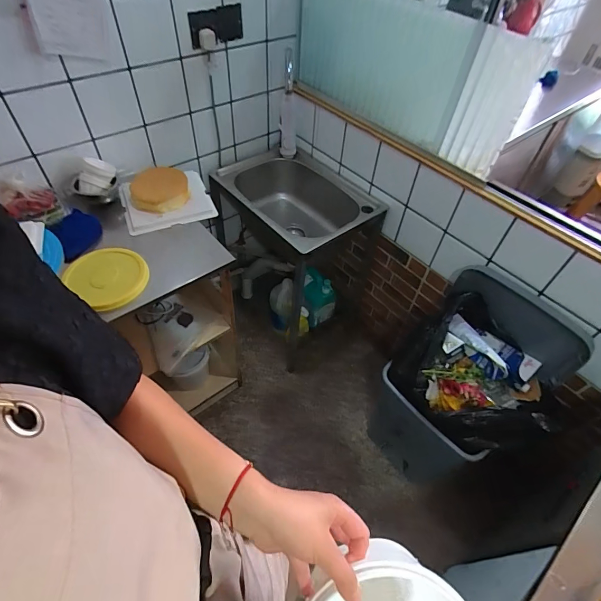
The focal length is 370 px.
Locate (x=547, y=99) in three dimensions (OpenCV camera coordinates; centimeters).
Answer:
(136.7, -111.3, 204.0)

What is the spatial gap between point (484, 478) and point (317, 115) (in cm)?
129.0

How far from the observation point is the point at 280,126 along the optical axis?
1350 mm

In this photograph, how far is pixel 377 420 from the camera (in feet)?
4.814

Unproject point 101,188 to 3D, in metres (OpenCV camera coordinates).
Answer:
(-0.541, -0.305, 1.002)

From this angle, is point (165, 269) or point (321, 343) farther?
point (321, 343)

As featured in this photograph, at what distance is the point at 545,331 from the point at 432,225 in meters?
0.438

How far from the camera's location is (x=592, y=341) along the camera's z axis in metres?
0.905

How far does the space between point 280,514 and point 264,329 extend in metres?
1.371

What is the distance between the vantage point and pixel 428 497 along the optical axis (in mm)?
1256

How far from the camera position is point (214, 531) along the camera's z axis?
0.388 m

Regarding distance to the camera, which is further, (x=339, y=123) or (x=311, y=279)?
(x=311, y=279)

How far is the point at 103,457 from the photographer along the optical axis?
0.228 metres

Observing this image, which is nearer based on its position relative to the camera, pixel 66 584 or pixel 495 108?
pixel 66 584

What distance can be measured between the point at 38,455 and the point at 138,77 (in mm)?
1126

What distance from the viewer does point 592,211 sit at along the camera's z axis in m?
2.244

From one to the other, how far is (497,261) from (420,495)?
0.846 meters

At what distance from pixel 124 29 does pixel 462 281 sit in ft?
4.151

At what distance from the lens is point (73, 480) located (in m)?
0.198

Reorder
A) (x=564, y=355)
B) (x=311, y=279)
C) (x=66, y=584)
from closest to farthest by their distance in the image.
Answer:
(x=66, y=584)
(x=564, y=355)
(x=311, y=279)

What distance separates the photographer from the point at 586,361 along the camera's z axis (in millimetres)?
921

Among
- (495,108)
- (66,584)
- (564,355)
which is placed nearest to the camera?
(66,584)

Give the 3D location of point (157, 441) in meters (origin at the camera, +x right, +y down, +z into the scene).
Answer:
(-0.138, 0.136, 0.355)
